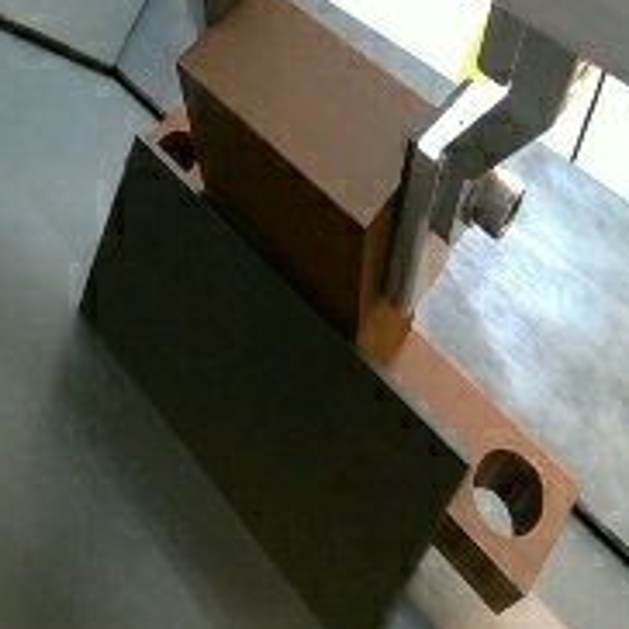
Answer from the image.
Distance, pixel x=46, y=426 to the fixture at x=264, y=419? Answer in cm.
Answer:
Roughly 5.5 cm.
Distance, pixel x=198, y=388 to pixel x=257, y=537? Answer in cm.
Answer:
Roughly 3.5 cm.
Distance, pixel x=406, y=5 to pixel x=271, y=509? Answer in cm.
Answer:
Roughly 92.0 cm.
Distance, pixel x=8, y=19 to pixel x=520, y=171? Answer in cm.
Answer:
Roughly 39.9 cm.
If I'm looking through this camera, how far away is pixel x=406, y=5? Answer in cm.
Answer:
Roughly 93.4 cm.
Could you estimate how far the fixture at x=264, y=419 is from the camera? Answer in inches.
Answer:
Roughly 5.7 in.
